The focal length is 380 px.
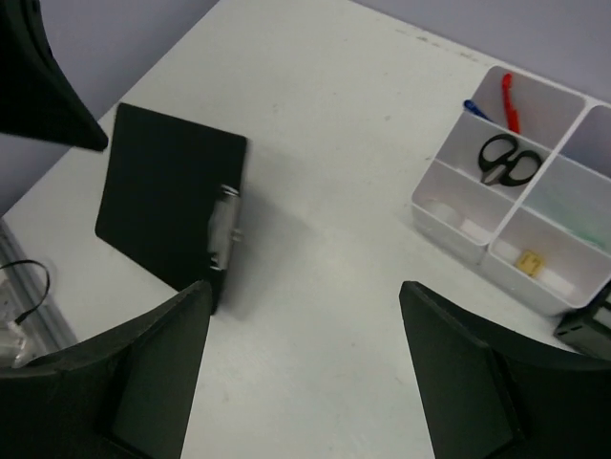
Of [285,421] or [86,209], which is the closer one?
[285,421]

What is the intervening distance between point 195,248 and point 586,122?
427mm

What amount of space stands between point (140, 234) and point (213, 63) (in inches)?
14.02

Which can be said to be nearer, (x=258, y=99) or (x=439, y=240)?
(x=439, y=240)

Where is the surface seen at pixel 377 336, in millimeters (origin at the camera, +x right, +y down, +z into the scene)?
(77, 119, 431)

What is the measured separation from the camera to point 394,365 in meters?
0.415

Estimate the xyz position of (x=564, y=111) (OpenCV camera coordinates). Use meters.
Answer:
(0.239, -0.113, 0.349)

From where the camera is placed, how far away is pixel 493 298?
413mm

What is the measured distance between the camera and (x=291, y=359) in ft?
1.468

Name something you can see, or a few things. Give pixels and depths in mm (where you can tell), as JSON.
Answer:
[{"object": "bins", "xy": [516, 201]}, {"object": "clipboard", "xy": [173, 205], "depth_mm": 485}, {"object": "red pen", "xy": [508, 100], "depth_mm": 371}]

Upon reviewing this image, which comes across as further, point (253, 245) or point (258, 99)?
point (258, 99)

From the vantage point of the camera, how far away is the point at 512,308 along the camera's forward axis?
1.328ft

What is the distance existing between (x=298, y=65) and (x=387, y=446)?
22.07 inches

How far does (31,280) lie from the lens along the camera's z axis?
1.988ft

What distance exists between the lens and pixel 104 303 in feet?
1.801

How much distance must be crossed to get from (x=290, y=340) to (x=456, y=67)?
445 mm

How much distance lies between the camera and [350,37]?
0.613m

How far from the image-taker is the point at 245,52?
0.668 meters
